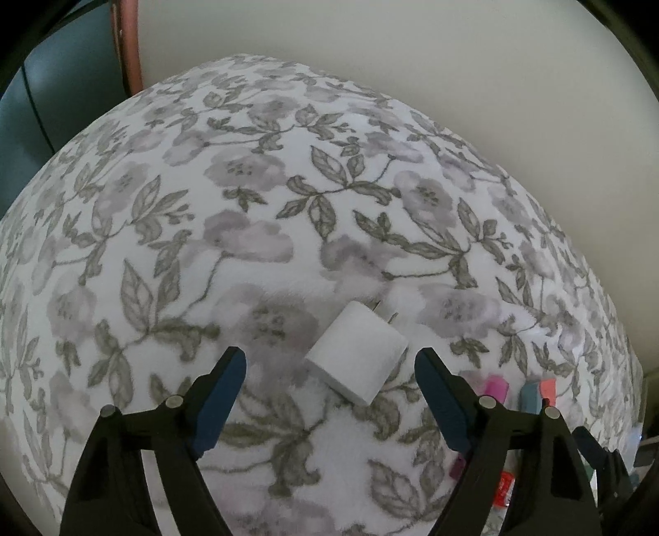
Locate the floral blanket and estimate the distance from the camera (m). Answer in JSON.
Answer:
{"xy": [288, 184], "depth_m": 0.195}

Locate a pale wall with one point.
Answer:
[452, 61]

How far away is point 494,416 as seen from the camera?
60mm

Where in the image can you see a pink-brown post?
(125, 45)

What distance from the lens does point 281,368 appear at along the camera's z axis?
13.6 cm

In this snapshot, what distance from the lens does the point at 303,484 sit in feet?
0.357

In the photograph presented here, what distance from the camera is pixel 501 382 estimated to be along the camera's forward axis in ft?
0.468

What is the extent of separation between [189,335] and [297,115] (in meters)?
0.256

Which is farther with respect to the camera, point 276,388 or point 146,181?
point 146,181

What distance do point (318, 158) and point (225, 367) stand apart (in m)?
0.196

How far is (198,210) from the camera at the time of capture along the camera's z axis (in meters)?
0.171

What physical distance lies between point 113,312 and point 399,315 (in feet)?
0.642

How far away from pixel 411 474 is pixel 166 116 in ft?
1.443

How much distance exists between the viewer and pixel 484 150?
11.81 inches

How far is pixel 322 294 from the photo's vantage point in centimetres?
15.3

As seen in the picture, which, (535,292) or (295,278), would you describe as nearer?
(295,278)

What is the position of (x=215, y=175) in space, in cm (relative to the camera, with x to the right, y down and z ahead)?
(-9.8, -9.3, 18.9)

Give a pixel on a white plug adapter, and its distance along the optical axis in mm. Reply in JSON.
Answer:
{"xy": [358, 356], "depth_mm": 121}

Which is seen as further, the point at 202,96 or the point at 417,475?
the point at 202,96

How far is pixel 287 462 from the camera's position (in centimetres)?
11.4

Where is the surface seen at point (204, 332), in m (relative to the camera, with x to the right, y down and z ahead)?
(-0.074, 0.029, 0.136)
